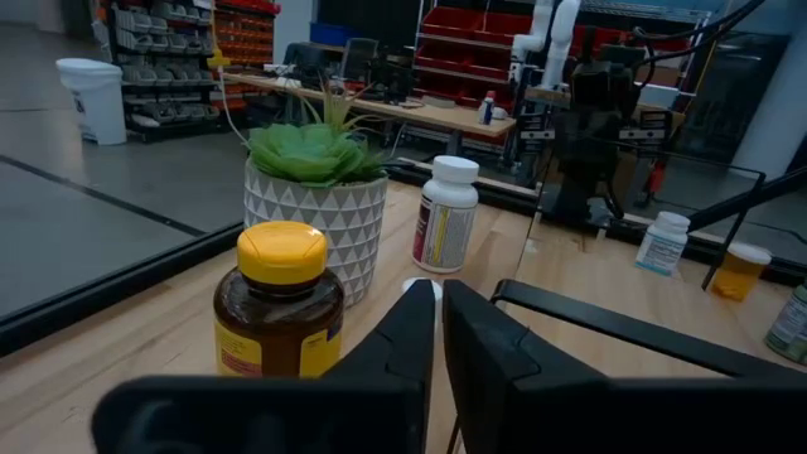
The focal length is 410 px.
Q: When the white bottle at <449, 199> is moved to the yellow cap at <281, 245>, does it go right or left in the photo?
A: Left
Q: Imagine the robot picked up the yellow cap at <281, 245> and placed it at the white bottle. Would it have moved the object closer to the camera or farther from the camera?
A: Farther
